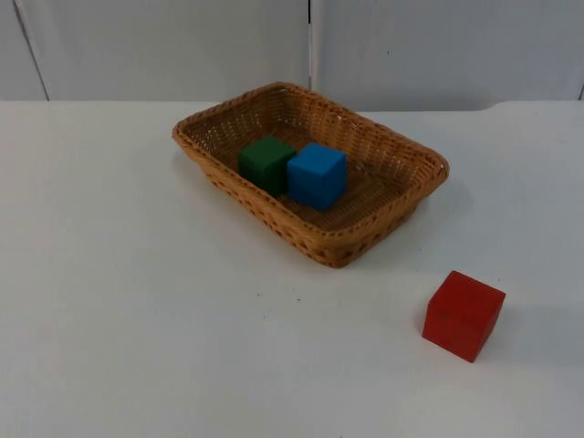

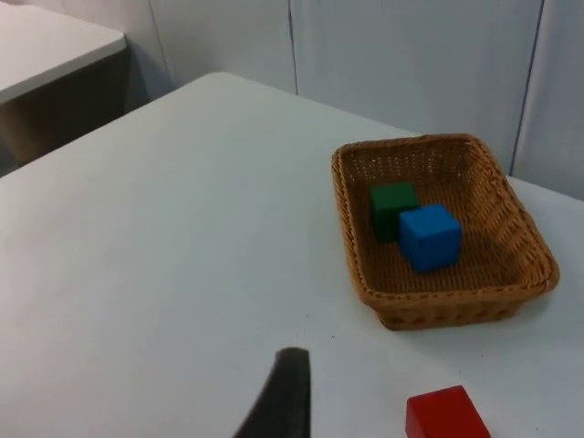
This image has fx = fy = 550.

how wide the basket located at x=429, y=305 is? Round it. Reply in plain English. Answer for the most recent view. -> I'd say 20 centimeters.
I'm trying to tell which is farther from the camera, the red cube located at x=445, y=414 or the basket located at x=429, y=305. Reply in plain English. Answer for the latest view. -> The basket is deeper.
